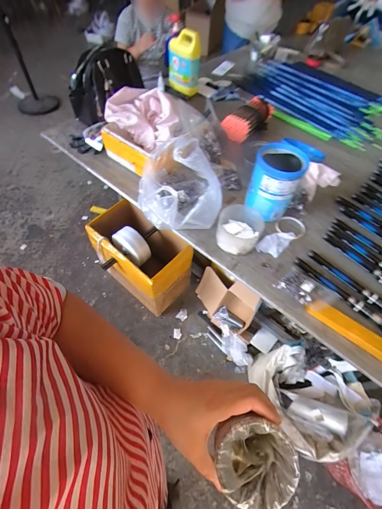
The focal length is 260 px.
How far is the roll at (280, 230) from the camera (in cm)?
74.4
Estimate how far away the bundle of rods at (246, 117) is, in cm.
95.9
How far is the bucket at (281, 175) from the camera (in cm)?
73.6
